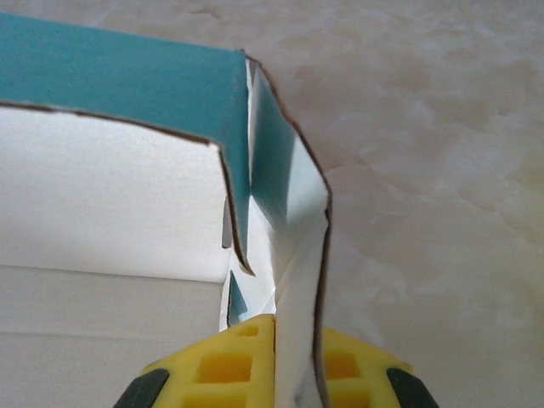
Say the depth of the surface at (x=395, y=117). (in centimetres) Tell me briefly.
In this image, the depth of the surface at (x=395, y=117) is roughly 19.8 centimetres.
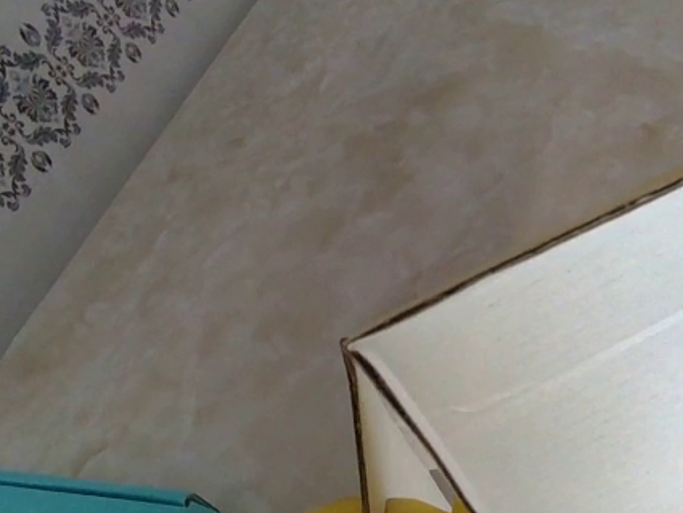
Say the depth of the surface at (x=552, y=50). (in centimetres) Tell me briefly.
In this image, the depth of the surface at (x=552, y=50) is roughly 36.3 centimetres.
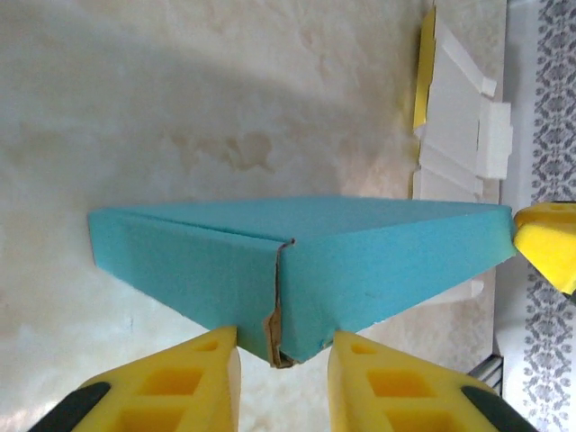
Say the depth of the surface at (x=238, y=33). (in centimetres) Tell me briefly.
In this image, the depth of the surface at (x=238, y=33) is roughly 22.8 centimetres.
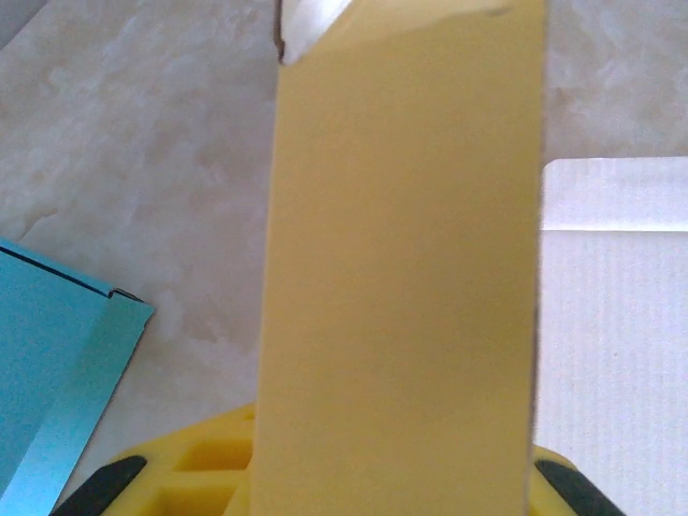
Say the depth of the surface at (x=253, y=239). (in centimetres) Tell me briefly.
In this image, the depth of the surface at (x=253, y=239) is roughly 22.9 centimetres.
